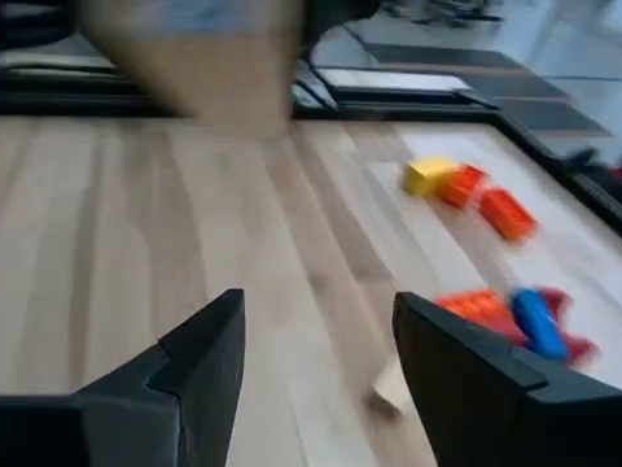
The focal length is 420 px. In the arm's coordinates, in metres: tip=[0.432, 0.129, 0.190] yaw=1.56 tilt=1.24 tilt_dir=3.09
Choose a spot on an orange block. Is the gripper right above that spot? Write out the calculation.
Orange block: pixel (504, 213)
Where the gripper would land: below the picture
Error right in the picture ≈ 0.254 m
Error up in the picture ≈ 0.297 m
Picture right, in the arm's axes = (cos(yaw), sin(yaw)) = (cos(1.56), sin(1.56)) = (0.011, 1.000)
Picture up, in the arm's axes = (-sin(yaw), cos(yaw)) = (-1.000, 0.011)
Move = error right * picture right + error up * picture up = 0.254 * (0.011, 1.000) + 0.297 * (-1.000, 0.011) = (-0.294, 0.257) m
Goal = tip + move = (0.432, 0.129) + (-0.294, 0.257) = (0.138, 0.386) m
Length of the move = sqrt((-0.294)^2 + 0.257^2) = 0.390 m
Lined up (within 0.02 m)? 0.390 >= 0.02, so no
